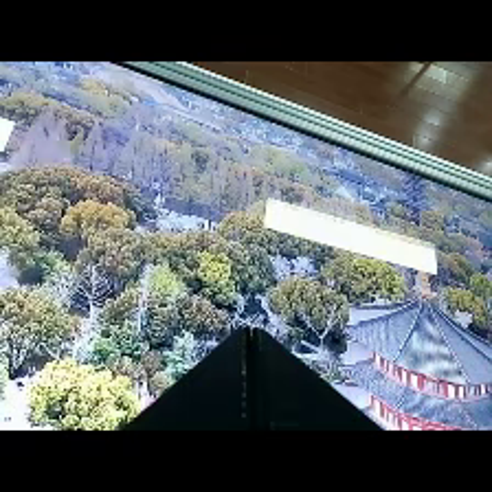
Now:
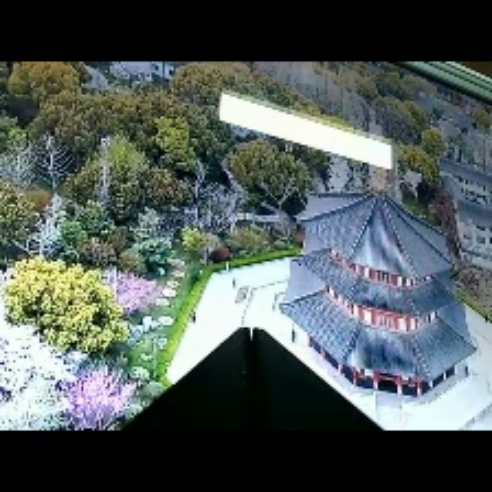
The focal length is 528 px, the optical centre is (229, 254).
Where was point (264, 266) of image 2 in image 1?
hidden
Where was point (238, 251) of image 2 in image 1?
hidden
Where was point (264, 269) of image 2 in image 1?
hidden
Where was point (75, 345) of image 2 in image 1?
hidden
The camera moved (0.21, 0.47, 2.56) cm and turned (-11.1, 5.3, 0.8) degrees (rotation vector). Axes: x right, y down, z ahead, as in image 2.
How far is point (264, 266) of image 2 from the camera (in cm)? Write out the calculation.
Match in image 1: hidden, so can't triangulate
Depth ≈ 67.5 cm
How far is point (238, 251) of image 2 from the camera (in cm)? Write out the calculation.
Match in image 1: hidden, so can't triangulate
Depth ≈ 67.0 cm
